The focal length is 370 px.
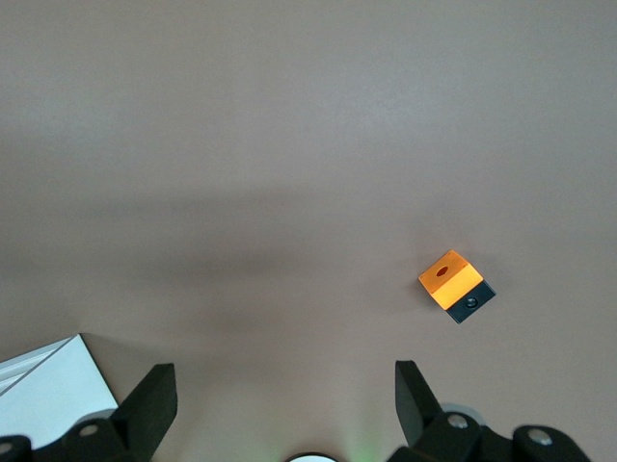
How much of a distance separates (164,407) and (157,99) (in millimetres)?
517

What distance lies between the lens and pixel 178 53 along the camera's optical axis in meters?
0.53

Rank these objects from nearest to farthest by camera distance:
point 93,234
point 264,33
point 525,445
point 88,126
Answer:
point 525,445 → point 264,33 → point 88,126 → point 93,234

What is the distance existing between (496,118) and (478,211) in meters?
0.14

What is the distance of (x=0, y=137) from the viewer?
0.57 m

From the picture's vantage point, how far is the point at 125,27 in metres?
0.53

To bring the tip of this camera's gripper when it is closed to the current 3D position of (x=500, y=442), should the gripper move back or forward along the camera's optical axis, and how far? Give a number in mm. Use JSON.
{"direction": "back", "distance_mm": 61}

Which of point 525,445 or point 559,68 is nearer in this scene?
point 525,445

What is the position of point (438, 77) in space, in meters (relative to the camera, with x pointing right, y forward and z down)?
(0.182, 0.532, -0.223)

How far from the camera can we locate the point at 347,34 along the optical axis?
0.52 meters

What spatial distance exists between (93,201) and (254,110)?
0.29 m

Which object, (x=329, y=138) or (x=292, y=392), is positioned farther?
(x=292, y=392)

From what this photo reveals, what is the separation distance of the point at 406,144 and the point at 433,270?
0.20m

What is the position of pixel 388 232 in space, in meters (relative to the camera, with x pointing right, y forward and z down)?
(0.121, 0.588, 0.000)

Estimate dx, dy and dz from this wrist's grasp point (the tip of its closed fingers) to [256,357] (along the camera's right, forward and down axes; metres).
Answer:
(-0.083, 0.483, 0.158)

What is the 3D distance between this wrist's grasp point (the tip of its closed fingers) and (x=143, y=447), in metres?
0.06

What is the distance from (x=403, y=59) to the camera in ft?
1.73

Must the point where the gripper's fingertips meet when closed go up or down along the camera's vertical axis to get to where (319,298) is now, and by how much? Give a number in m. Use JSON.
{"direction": "down", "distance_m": 0.050}

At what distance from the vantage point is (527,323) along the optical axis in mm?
620

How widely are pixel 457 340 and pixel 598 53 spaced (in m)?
0.47

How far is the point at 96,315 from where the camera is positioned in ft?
2.08

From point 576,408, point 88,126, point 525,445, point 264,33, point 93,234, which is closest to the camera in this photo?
point 525,445

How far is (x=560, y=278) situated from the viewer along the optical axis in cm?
59.9

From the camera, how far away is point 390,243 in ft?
1.94

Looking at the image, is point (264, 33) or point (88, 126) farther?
point (88, 126)

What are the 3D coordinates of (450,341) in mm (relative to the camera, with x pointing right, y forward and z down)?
(237, 630, 185)

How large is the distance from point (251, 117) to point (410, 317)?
0.41m
